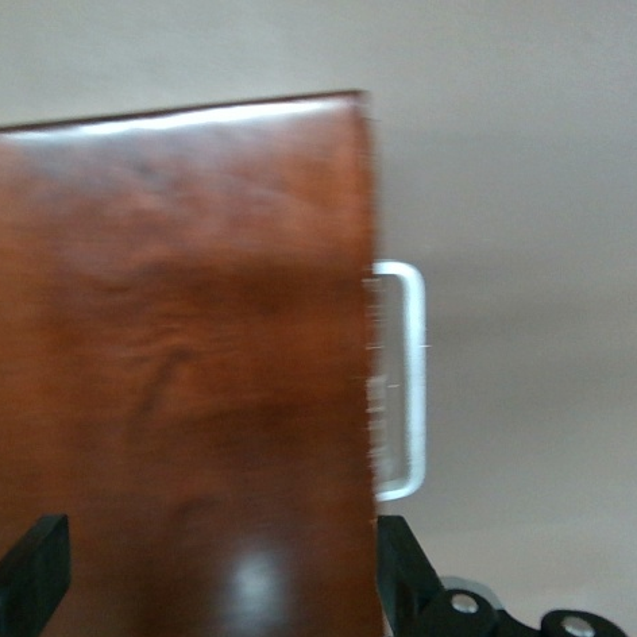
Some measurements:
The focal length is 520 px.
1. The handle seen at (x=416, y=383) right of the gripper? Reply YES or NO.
YES.
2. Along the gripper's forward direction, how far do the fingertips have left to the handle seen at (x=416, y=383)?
About 0.339 m.
